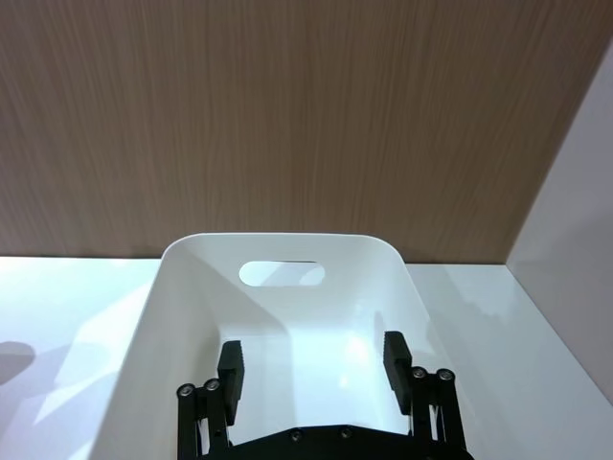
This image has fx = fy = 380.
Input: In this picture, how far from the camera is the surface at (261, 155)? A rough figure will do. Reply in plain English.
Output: It's 40 centimeters away.
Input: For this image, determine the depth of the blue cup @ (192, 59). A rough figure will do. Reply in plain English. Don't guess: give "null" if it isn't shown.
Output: null
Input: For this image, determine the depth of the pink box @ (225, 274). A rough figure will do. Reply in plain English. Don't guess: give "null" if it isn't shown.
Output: null
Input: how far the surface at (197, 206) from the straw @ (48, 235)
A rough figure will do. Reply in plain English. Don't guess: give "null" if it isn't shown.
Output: null
